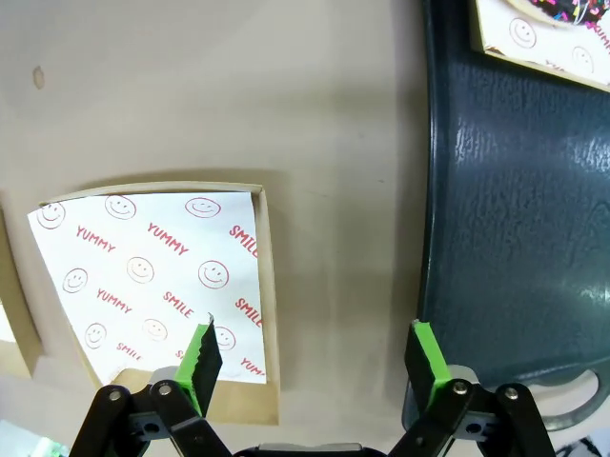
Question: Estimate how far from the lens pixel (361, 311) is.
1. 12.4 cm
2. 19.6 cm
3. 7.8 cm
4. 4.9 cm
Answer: 2

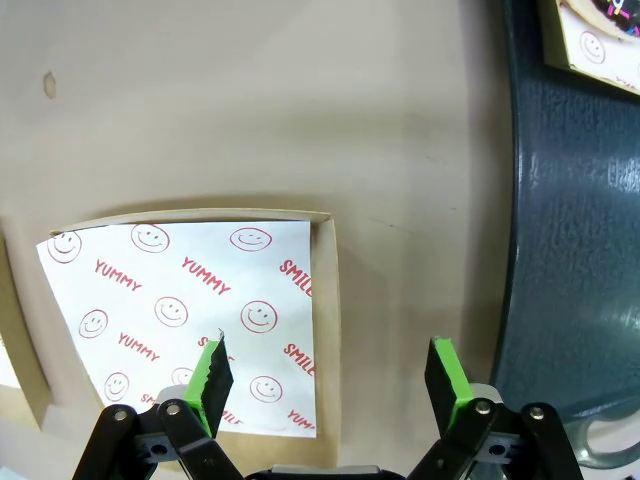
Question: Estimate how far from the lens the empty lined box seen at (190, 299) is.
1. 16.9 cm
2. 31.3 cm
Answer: 1

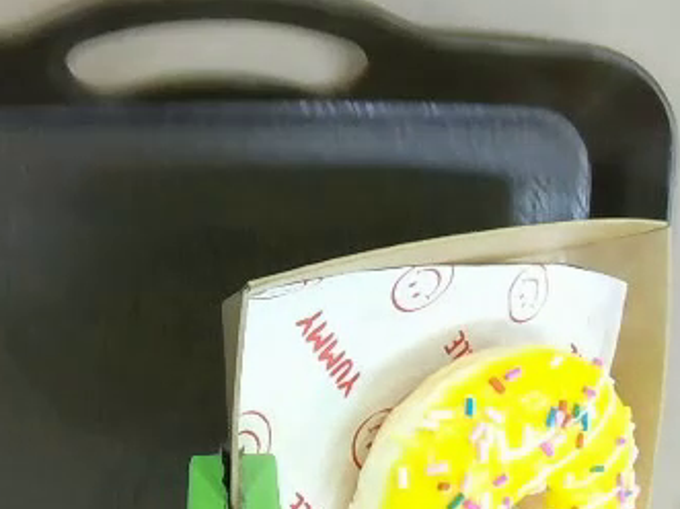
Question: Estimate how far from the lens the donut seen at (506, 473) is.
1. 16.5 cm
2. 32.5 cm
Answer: 1

